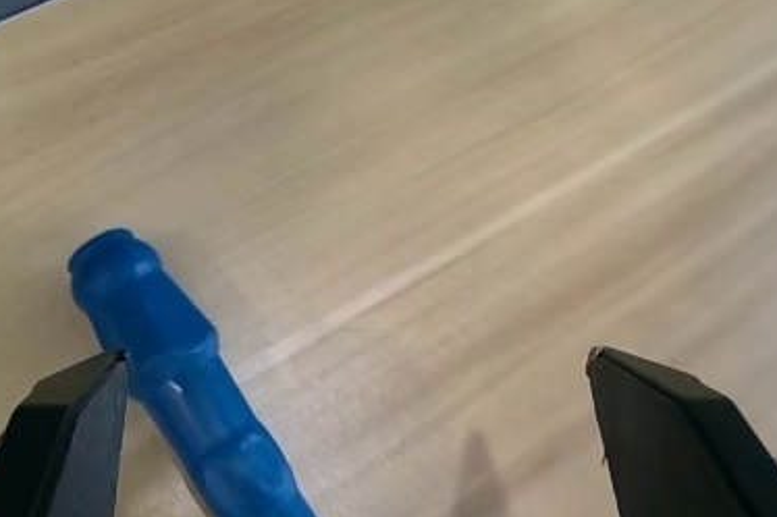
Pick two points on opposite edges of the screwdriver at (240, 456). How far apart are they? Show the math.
Physical size ~ 1.9 cm
Opposite edges: (191, 486), (271, 438)
Size in pixels = sqrt((271 - 191)**2 + (486 - 438)**2) = 93 px
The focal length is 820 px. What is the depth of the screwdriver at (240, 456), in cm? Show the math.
Depth = focal length * physical size / size in pixels = 820 * 1.9 / 93 = 16.8 cm
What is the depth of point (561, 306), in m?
0.19
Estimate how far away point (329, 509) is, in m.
0.18
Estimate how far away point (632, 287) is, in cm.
19.3
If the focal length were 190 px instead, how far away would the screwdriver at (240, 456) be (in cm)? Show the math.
Depth = focal length * physical size / size in pixels = 190 * 1.9 / 93 = 3.9 cm
